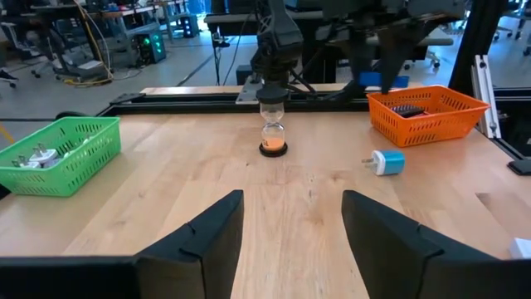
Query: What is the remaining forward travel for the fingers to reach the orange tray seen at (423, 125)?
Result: It's 0.291 m.
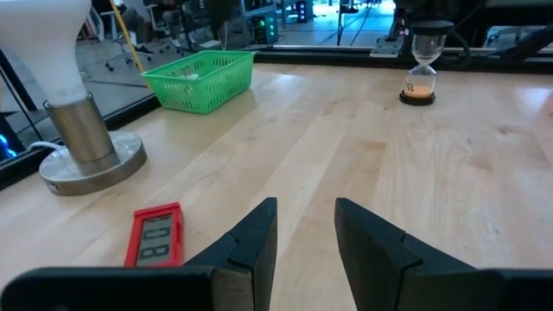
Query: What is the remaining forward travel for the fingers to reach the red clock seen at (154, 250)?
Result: It's 0.057 m.
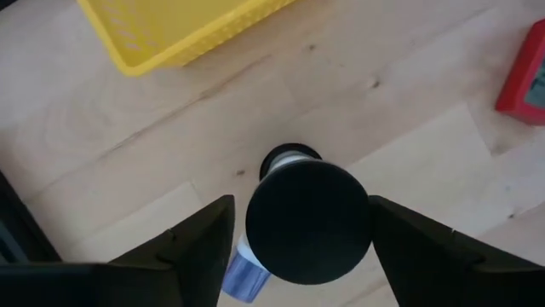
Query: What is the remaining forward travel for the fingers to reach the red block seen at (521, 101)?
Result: It's 0.080 m.
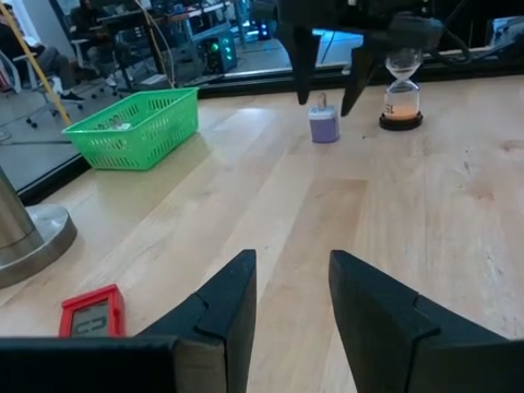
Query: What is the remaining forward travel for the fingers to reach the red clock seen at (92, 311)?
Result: It's 0.082 m.
